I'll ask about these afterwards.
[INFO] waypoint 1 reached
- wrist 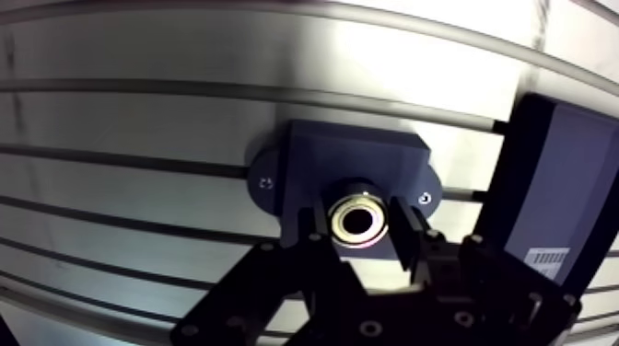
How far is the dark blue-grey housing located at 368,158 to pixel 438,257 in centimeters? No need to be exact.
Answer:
8 cm
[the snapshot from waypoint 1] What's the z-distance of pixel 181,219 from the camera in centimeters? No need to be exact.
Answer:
23 cm
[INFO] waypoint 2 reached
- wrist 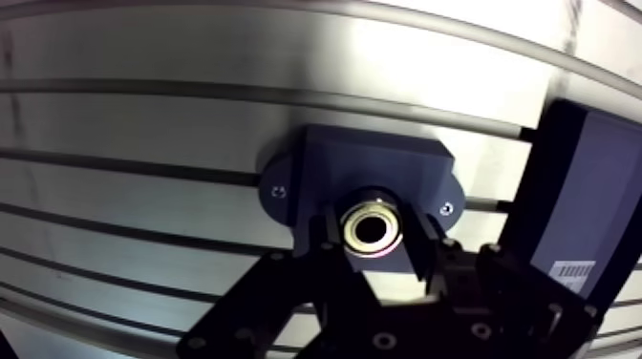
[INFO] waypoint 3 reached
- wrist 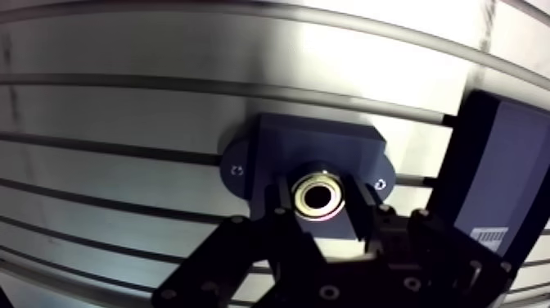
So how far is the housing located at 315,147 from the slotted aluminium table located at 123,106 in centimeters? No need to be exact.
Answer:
13 cm
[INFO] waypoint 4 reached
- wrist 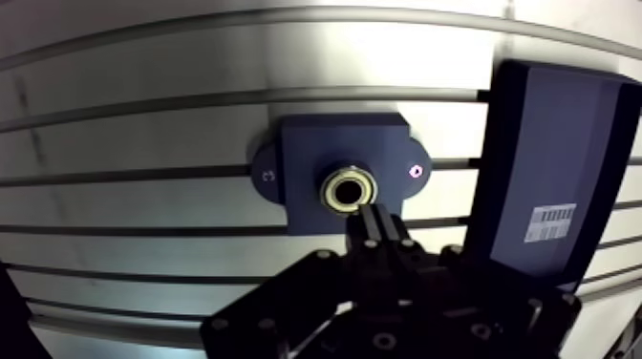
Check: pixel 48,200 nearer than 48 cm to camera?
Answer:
yes
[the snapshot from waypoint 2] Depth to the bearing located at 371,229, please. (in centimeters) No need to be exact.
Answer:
18 cm
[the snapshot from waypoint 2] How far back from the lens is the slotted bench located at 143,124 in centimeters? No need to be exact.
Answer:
19 cm
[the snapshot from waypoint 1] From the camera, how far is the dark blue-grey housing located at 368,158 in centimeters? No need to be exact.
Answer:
18 cm
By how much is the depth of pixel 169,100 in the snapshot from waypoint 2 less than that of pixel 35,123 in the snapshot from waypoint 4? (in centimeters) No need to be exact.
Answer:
4 cm
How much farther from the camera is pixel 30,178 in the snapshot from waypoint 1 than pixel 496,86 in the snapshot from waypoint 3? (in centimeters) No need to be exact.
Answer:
4 cm
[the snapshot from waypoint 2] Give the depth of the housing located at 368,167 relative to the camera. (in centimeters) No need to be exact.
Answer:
18 cm
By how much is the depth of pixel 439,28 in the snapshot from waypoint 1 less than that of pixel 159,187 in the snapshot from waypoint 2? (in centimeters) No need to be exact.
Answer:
3 cm
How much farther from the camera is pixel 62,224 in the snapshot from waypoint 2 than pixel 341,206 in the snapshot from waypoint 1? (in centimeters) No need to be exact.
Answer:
5 cm
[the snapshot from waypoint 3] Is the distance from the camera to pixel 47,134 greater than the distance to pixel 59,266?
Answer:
no
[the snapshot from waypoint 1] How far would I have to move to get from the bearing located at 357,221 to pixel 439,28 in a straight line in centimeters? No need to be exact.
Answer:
12 cm
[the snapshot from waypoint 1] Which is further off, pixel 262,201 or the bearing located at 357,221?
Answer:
pixel 262,201
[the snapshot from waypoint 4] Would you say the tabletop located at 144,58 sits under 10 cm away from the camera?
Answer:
no
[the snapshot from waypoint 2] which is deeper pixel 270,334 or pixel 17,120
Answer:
pixel 17,120
